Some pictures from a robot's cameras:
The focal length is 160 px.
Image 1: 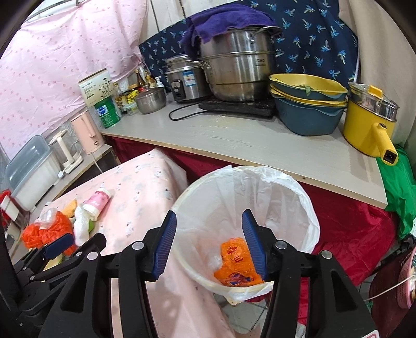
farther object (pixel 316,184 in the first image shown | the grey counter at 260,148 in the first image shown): the grey counter at 260,148 in the first image shown
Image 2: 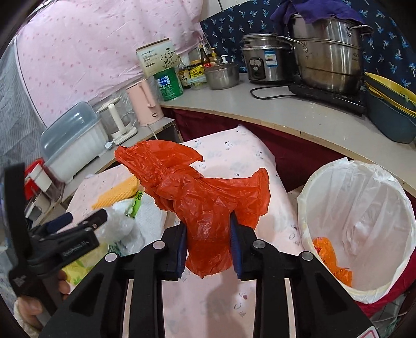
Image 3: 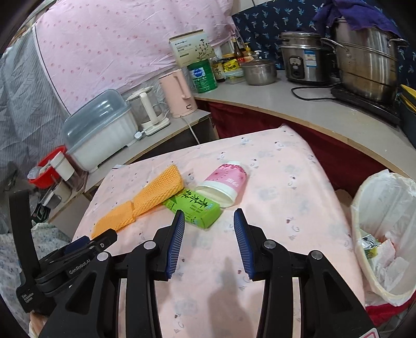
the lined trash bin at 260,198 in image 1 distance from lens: 350 millimetres
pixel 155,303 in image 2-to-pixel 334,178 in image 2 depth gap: 207 millimetres
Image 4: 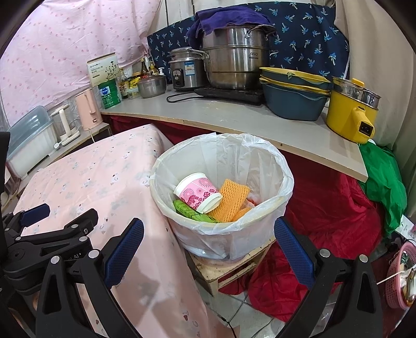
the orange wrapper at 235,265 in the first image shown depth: 371 millimetres
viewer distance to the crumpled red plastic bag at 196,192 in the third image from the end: 114 millimetres
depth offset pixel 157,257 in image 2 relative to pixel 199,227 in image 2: -32 millimetres
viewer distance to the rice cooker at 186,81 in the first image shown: 659 millimetres
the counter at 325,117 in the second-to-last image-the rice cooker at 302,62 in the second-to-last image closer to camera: the counter
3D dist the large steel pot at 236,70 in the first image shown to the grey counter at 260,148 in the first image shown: 274 millimetres
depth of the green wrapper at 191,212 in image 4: 313 millimetres
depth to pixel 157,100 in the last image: 724 millimetres
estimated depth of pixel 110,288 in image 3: 50 millimetres
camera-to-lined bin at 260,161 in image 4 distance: 332 millimetres
